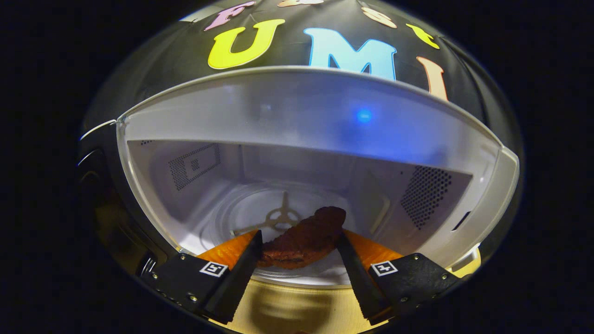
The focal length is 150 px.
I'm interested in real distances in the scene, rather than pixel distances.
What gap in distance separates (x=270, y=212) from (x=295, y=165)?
115mm

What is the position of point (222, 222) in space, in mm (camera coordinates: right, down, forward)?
(-123, 89, 203)

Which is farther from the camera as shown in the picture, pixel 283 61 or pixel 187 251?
pixel 283 61

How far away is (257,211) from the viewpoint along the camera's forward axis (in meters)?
0.24

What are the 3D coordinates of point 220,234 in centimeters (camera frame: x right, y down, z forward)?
(-11.5, 10.1, 18.0)

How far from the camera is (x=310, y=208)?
0.25 metres

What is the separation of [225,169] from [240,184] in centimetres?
4.9

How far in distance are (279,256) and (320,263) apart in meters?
0.07

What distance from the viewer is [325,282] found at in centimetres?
12.2

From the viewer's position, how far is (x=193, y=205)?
0.19m

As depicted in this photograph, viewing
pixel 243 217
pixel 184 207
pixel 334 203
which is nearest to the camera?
pixel 184 207

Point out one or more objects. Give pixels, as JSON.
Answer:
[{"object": "open white microwave", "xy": [297, 116]}]

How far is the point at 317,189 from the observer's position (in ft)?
1.00

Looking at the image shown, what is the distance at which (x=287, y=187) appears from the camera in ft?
0.99

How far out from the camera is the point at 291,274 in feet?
0.44

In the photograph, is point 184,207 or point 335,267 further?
point 184,207

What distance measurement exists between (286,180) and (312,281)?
22.6cm

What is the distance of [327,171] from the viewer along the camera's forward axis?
0.29 metres
